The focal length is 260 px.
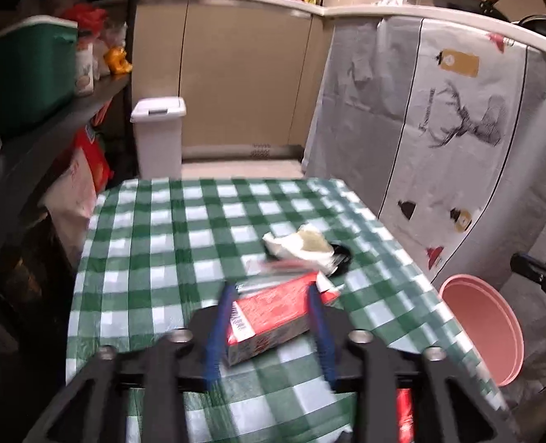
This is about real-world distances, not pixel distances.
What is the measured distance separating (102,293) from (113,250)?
0.069 metres

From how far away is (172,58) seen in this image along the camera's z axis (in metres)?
0.804

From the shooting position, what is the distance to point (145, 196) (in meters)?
0.385

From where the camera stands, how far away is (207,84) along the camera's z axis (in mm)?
934

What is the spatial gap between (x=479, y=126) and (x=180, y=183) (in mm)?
661

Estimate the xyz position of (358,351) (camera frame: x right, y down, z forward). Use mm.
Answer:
(26, 40, 67)

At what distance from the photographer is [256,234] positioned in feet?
1.175

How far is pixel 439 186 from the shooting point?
55.8 centimetres

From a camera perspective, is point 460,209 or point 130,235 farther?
point 460,209

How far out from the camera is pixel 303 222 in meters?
0.398

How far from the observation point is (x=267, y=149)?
1.269 meters

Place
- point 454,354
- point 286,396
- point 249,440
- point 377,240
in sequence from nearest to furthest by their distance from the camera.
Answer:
point 249,440, point 286,396, point 454,354, point 377,240

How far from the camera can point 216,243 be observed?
0.330 m

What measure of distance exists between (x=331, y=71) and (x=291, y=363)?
1.073 m

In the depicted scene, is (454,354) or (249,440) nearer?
(249,440)

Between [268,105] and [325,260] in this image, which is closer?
[325,260]

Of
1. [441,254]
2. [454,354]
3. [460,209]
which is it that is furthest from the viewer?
[441,254]

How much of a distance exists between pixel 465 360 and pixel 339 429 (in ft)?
0.640

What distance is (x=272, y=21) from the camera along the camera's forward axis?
2.726 ft

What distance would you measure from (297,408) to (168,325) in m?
0.148

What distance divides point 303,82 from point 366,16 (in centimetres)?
46.7

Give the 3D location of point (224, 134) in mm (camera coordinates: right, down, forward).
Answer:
(-226, -405, 1123)

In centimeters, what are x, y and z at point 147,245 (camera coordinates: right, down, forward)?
(-16.6, 3.1, 30.5)
